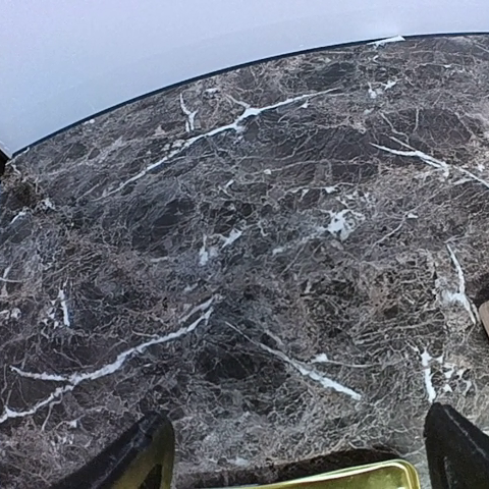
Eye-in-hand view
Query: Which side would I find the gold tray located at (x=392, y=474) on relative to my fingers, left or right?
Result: right
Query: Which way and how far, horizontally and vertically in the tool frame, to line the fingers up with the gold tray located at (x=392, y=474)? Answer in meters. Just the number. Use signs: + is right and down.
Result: (0.069, 0.145)
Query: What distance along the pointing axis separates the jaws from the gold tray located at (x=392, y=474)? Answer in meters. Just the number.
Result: 0.060
